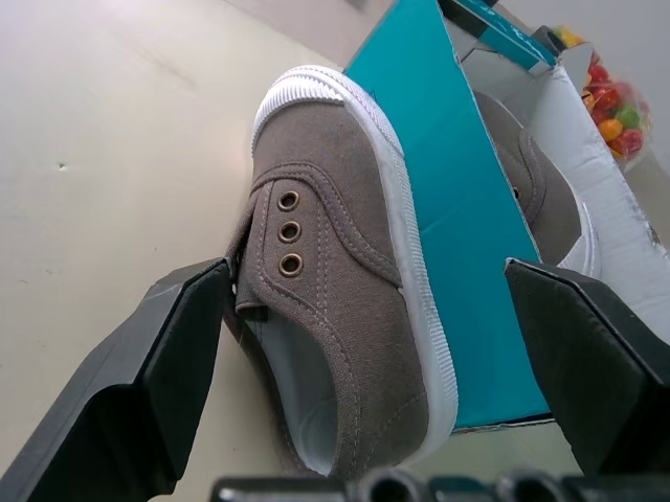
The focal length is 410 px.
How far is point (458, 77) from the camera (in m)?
0.17
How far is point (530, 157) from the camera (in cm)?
19.2
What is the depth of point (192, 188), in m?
0.17
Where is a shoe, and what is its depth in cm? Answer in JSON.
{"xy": [336, 324], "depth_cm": 11.1}
